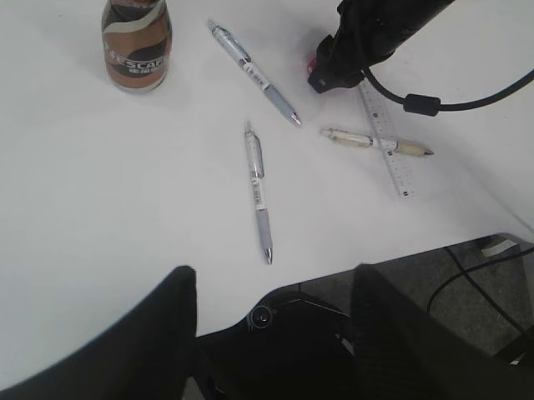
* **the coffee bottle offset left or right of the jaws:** 10 cm to the left
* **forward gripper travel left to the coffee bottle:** 23 cm
